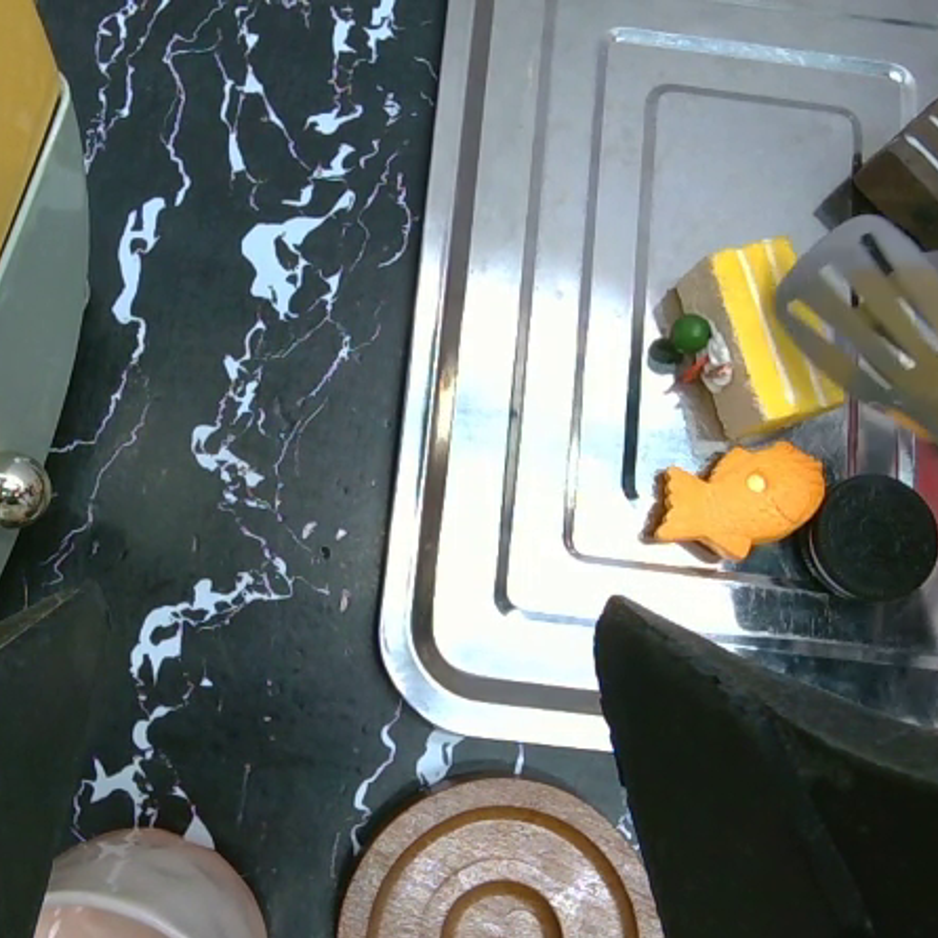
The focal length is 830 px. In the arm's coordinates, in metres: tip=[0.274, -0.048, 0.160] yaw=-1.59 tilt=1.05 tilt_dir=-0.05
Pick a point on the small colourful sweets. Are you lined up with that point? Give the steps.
Small colourful sweets: at (737, 501)
Going straight down, the gripper lands at: (334, 638)
Gap right in the picture ≈ 0.142 m
Gap up in the picture ≈ 0.048 m
Picture right, in the arm's axes = (cos(yaw), sin(yaw)) = (cos(-1.59), sin(-1.59)) = (-0.019, -1.000)
Picture up, in the arm's axes = (-sin(yaw), cos(yaw)) = (1.000, -0.019)
Move = gap right * picture right + gap up * picture up = 0.142 * (-0.019, -1.000) + 0.048 * (1.000, -0.019) = (0.045, -0.143) m
Target = tip + move = (0.274, -0.048) + (0.045, -0.143) = (0.319, -0.191) m
Length of the move = sqrt(0.045^2 + (-0.143)^2) = 0.150 m
Lined up (within 0.02 m)? 0.150 >= 0.02, so no
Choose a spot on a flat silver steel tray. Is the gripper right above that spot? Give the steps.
Flat silver steel tray: at (541, 316)
Going straight down, the gripper lands at: (334, 638)
Gap right in the picture ≈ 0.078 m
Gap up in the picture ≈ 0.121 m
Picture right, in the arm's axes = (cos(yaw), sin(yaw)) = (cos(-1.59), sin(-1.59)) = (-0.019, -1.000)
Picture up, in the arm's axes = (-sin(yaw), cos(yaw)) = (1.000, -0.019)
Move = gap right * picture right + gap up * picture up = 0.078 * (-0.019, -1.000) + 0.121 * (1.000, -0.019) = (0.120, -0.080) m
Target = tip + move = (0.274, -0.048) + (0.120, -0.080) = (0.394, -0.128) m
Length of the move = sqrt(0.120^2 + (-0.080)^2) = 0.144 m
Lined up (within 0.02 m)? 0.144 >= 0.02, so no
